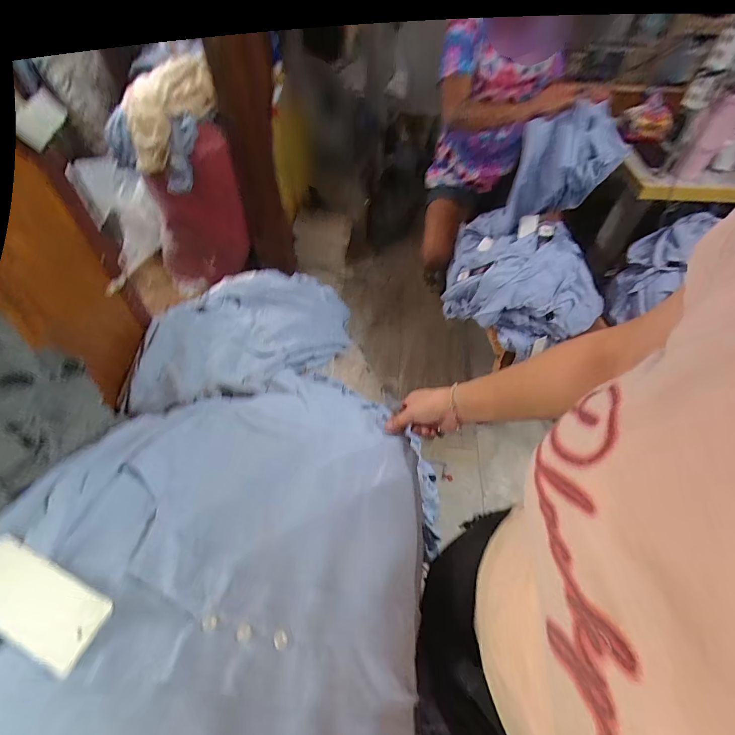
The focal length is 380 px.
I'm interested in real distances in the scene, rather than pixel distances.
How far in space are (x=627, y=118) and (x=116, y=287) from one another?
1.552 meters

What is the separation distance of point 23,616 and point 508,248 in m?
1.202

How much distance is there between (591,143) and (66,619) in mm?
1359

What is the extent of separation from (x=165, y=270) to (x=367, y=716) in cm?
220.3

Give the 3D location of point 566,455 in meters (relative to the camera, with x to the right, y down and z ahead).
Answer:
(0.118, 0.052, 0.224)

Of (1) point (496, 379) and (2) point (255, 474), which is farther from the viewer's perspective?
(1) point (496, 379)

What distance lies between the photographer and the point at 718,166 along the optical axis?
109.2cm

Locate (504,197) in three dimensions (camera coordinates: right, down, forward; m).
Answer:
(0.535, -0.667, 1.477)

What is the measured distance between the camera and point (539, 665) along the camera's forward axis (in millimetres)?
236

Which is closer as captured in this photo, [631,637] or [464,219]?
[631,637]

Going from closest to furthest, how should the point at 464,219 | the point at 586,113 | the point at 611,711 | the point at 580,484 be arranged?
the point at 611,711, the point at 580,484, the point at 586,113, the point at 464,219

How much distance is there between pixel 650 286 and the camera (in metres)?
1.083

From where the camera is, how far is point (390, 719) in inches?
10.82

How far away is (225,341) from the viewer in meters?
0.806

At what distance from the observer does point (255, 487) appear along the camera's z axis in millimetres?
392

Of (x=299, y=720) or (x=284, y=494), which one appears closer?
(x=299, y=720)

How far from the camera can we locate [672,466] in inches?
6.84

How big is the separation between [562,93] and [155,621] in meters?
1.492

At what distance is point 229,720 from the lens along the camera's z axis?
25.9 cm

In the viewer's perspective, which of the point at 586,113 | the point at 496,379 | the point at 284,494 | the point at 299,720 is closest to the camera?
the point at 299,720

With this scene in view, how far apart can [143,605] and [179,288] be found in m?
1.898

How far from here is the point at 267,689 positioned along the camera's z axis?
0.909ft

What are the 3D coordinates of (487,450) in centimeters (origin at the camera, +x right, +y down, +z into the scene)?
(41.2, 28.6, 130.1)
